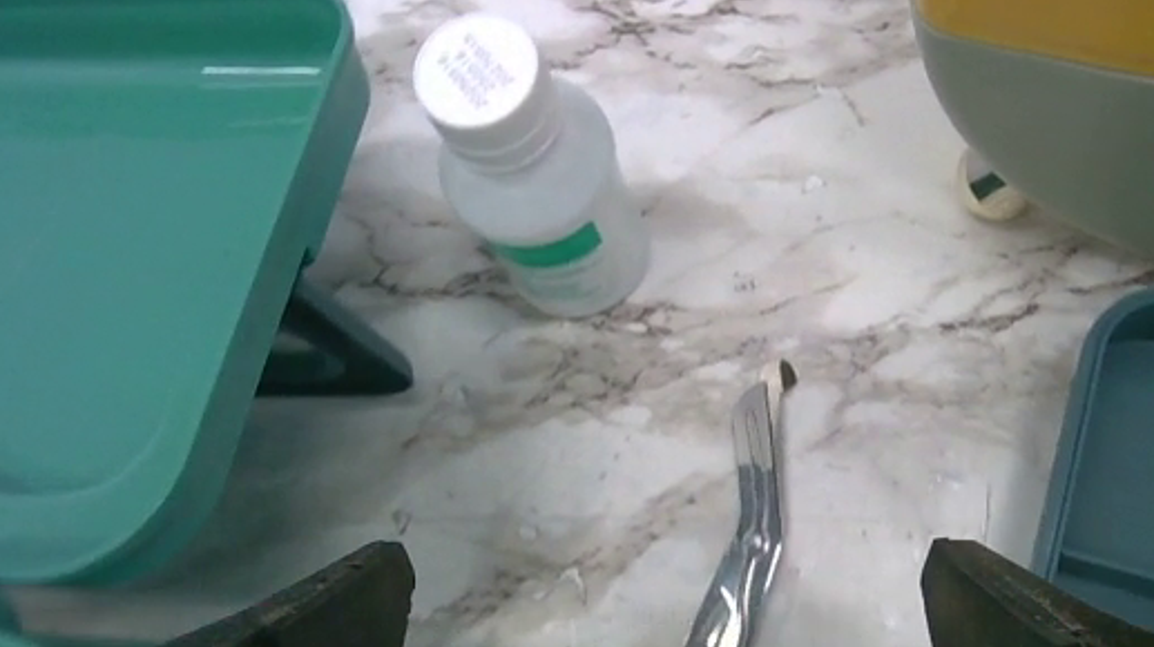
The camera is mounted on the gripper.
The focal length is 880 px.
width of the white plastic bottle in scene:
4.5 centimeters
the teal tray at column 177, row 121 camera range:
22.7 centimeters
